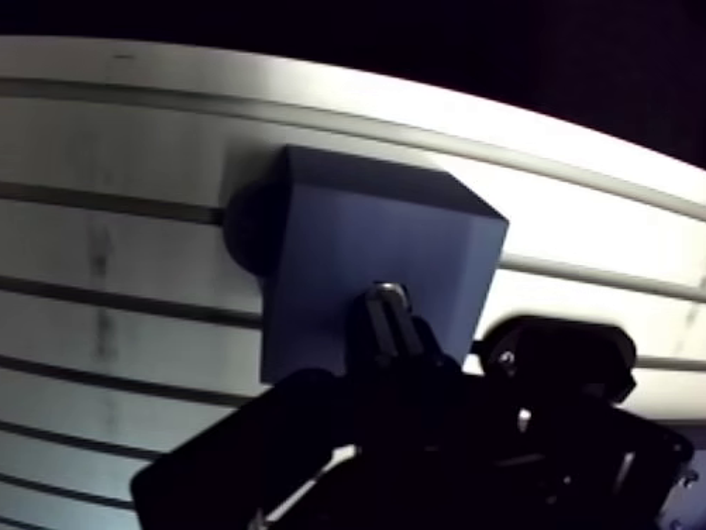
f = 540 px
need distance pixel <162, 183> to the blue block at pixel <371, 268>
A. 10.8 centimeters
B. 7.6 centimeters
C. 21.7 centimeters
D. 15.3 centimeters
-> A. 10.8 centimeters
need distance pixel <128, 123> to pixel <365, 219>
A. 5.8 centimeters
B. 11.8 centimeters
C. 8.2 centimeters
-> B. 11.8 centimeters
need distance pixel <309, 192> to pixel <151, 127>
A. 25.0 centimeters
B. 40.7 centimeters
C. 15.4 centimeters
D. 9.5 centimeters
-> D. 9.5 centimeters
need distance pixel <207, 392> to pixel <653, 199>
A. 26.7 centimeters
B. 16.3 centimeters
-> A. 26.7 centimeters
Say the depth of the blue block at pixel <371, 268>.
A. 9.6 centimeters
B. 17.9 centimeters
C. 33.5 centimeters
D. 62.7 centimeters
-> B. 17.9 centimeters
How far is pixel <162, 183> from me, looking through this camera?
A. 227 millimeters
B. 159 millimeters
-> A. 227 millimeters
